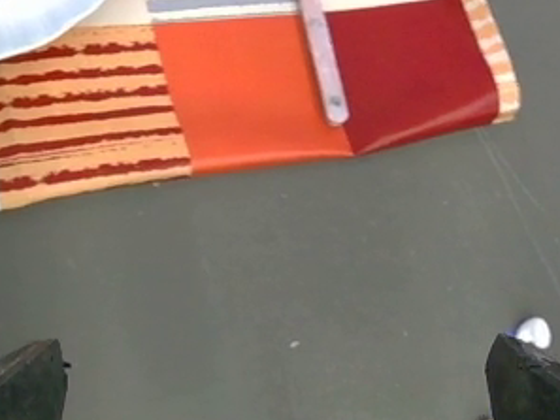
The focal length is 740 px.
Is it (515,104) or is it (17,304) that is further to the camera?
(515,104)

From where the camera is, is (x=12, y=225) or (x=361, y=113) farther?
(x=361, y=113)

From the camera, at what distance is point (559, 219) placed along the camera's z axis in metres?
0.444

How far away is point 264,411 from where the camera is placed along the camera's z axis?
1.169 feet

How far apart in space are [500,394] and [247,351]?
232 mm

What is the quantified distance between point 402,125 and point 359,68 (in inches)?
1.57

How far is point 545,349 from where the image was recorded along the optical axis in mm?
417

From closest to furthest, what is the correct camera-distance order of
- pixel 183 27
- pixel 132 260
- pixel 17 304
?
1. pixel 17 304
2. pixel 132 260
3. pixel 183 27

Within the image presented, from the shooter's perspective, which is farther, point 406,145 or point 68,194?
point 406,145

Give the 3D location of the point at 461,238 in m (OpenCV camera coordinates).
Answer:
(0.102, 0.016, 0.419)

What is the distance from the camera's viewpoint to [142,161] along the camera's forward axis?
1.185 feet

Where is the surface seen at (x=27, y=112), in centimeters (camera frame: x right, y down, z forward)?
(-12.1, -4.6, 35.3)

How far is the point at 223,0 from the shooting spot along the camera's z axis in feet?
1.333

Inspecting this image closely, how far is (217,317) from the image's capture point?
1.187 feet

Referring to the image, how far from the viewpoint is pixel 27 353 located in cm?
13.1

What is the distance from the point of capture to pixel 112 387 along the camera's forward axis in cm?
33.7

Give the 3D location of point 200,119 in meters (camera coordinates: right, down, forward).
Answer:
(-0.041, -0.046, 0.380)

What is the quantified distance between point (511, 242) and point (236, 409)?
0.190m

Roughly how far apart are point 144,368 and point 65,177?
0.319 feet

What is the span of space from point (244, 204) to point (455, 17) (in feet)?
0.561

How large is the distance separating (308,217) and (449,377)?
11.5 centimetres

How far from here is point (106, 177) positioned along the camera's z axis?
1.158ft

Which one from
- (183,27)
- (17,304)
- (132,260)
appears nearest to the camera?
(17,304)
